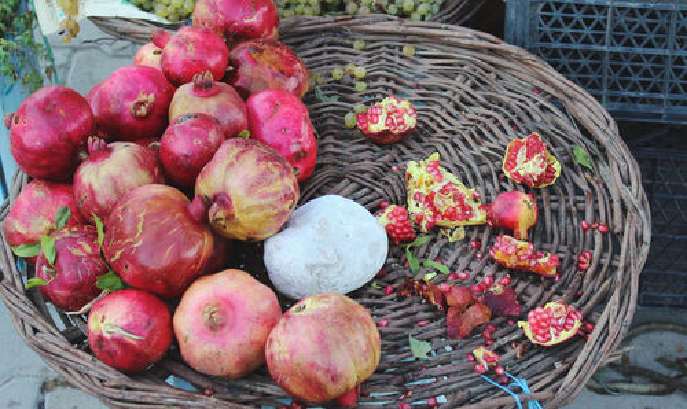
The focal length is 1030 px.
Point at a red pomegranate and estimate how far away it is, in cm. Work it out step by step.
Pixel: (158, 239)
Endpoints: (139, 187), (177, 295)
Apparent size = √((177 - 139)² + (295 - 187)²) = 114 px
Actual size ≈ 9.0 cm
Distance = focal length × actual size / apparent size = 1030 × 9.0 / 114 = 81.3 cm
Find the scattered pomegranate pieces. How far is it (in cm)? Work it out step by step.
Pixel: (440, 198)
Endpoints: (407, 169), (477, 224)
Apparent size = √((477 - 407)² + (224 - 169)²) = 89 px
Actual size ≈ 8.1 cm
Distance = focal length × actual size / apparent size = 1030 × 8.1 / 89 = 93.7 cm
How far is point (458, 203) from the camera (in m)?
0.927
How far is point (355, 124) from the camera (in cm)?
102.7
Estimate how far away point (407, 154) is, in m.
1.010
